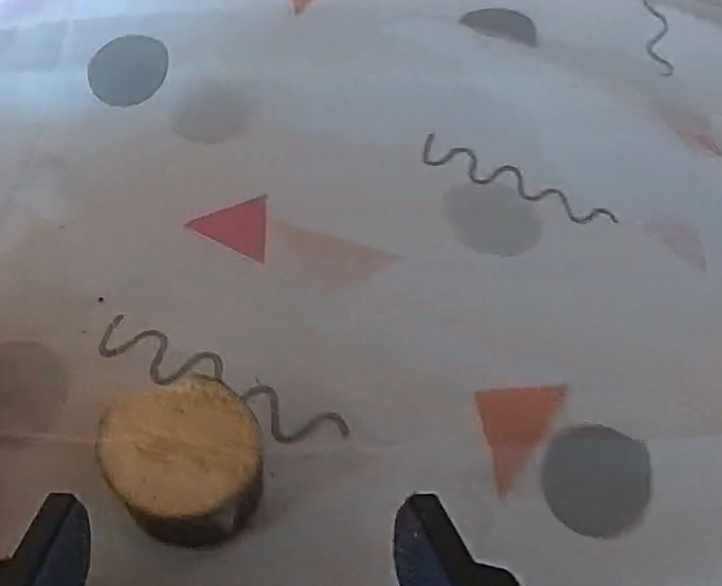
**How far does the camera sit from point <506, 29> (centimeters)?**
22.5 cm

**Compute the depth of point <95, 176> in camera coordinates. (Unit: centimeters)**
19.2 cm

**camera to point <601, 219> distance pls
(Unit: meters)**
0.201 m

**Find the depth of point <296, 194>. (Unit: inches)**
7.7 in

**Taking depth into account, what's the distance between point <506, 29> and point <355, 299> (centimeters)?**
12.6 cm

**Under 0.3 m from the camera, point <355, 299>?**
yes

